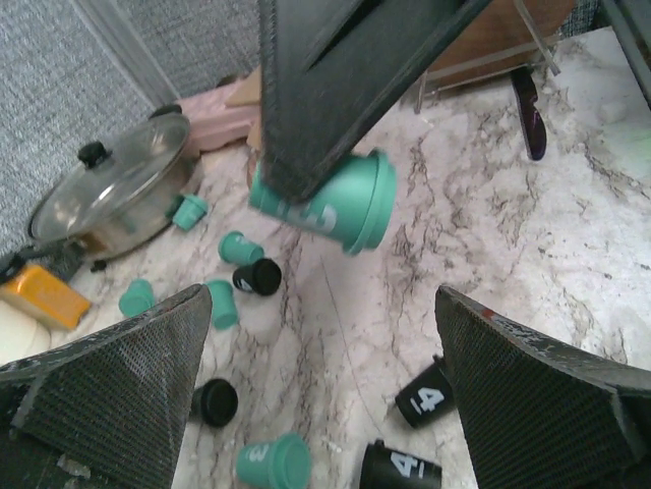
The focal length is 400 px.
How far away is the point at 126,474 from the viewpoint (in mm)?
89

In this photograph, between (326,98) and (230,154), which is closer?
(326,98)

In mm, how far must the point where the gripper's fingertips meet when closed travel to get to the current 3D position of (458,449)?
160

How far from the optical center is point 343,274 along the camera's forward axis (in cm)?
36.9

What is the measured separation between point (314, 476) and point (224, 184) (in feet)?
1.383

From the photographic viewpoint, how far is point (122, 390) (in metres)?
0.087

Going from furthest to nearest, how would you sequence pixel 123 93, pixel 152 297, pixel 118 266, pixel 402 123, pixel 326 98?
pixel 123 93 → pixel 118 266 → pixel 402 123 → pixel 152 297 → pixel 326 98

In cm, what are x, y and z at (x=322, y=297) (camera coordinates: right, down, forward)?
(-0.2, 4.7, 36.0)

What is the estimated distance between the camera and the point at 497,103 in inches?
17.86

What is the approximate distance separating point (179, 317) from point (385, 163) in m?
0.079

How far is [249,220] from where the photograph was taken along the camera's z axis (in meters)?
0.491

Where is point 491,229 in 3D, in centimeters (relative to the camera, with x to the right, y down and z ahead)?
(14.1, -1.4, 33.6)

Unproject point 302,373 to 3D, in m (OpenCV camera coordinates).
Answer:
(-0.018, 0.101, 0.315)

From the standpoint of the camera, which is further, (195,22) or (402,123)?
(195,22)

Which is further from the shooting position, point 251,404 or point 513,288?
point 251,404

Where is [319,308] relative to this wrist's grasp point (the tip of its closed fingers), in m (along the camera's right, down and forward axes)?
(0.002, 0.037, 0.204)

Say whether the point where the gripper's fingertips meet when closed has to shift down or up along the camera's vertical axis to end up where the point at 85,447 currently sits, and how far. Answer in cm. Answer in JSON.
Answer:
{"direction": "down", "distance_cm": 2.0}

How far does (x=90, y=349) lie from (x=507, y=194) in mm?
353

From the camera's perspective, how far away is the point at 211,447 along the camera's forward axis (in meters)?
0.303

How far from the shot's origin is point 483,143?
415 mm

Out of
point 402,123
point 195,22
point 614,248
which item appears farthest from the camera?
point 195,22

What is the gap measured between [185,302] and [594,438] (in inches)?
4.20

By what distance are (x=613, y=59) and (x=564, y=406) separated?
0.504 metres

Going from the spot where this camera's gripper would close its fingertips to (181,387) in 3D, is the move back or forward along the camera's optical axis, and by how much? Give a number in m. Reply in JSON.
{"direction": "back", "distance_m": 0.029}

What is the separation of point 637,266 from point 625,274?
1.0 centimetres

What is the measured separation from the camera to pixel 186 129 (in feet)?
1.857

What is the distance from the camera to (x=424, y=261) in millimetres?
343
